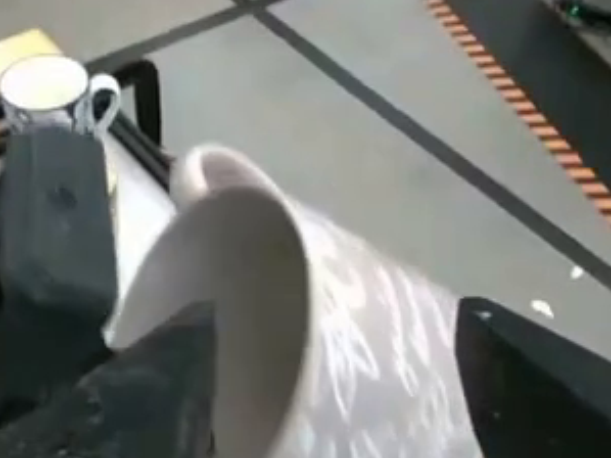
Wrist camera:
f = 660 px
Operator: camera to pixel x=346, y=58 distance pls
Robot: Close to 227 cm.
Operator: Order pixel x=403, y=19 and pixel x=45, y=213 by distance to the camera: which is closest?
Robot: That's pixel x=45, y=213.
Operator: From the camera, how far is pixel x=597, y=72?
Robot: 239 cm or so.
